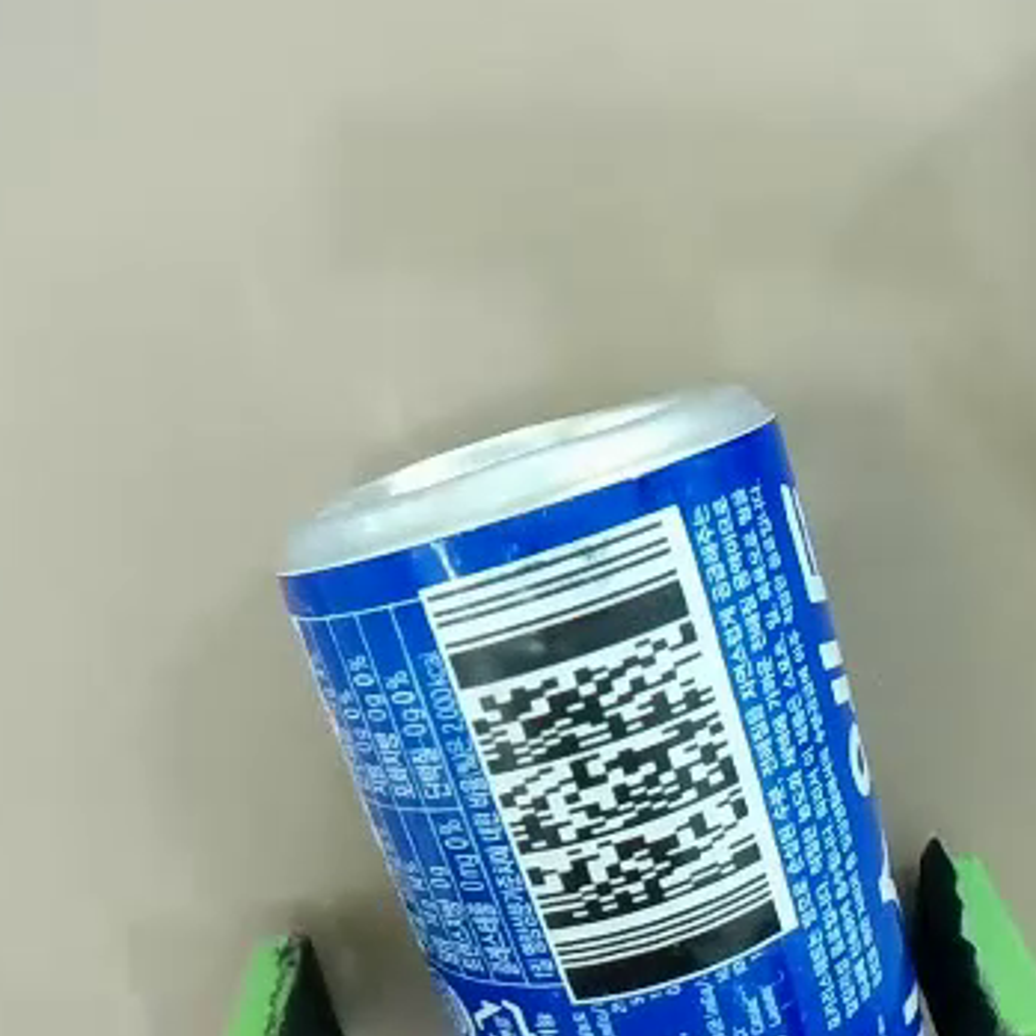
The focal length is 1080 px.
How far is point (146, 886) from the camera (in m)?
0.15
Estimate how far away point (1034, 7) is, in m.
0.12
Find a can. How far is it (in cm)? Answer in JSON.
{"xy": [568, 636], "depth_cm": 8.6}
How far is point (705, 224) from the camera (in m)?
0.13
